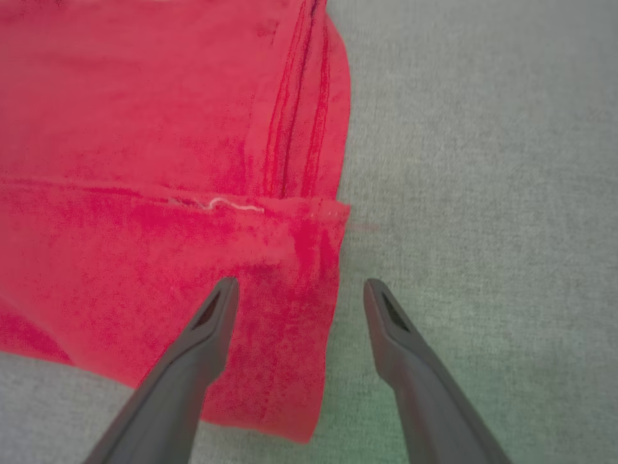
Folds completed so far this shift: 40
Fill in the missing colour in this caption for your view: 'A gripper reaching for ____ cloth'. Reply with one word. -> Red
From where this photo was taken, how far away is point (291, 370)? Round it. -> About 0.12 m
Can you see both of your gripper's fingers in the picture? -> Yes, both are visible
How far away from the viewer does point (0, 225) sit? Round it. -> About 0.14 m
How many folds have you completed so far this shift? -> 40 folds
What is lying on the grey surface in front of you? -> A piece of fabric
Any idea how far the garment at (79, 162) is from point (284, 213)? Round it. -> About 0.12 m
